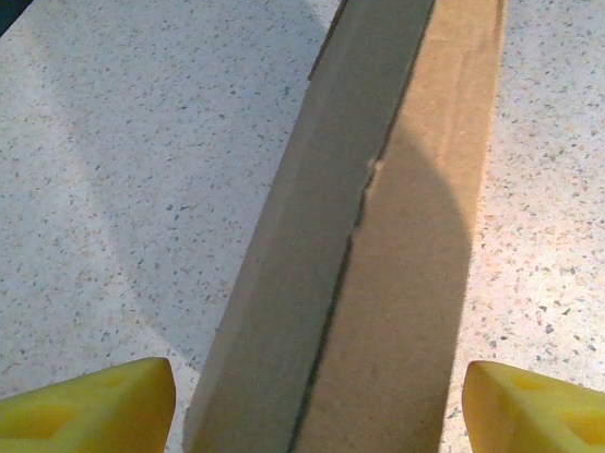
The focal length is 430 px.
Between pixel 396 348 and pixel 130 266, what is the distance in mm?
213

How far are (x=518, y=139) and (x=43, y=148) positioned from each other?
320 mm

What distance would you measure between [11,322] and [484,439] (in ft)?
0.908

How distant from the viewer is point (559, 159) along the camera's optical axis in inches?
8.95

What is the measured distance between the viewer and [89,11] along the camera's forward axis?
14.51 inches

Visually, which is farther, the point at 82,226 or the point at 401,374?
the point at 82,226

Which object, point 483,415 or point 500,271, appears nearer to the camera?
point 483,415

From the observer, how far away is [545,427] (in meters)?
0.061

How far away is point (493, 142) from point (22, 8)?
0.419 m

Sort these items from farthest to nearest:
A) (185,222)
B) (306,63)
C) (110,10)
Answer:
1. (110,10)
2. (306,63)
3. (185,222)

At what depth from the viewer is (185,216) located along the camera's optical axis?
0.263m

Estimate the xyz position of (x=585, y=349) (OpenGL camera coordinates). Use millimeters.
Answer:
(129, -56, -188)

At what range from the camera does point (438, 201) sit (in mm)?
93

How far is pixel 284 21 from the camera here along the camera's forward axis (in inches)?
12.36

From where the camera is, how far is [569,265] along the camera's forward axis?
0.204m

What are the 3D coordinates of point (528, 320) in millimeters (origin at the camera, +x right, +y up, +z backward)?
(107, -45, -199)

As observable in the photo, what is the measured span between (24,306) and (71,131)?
0.424ft

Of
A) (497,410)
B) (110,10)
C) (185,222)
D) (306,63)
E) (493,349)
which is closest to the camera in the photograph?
(497,410)

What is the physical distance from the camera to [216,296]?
23.7 cm

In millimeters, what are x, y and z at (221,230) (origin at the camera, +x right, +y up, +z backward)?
(-48, -3, -253)

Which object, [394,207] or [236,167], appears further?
[236,167]

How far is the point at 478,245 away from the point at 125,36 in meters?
0.312

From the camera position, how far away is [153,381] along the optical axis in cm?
8.3
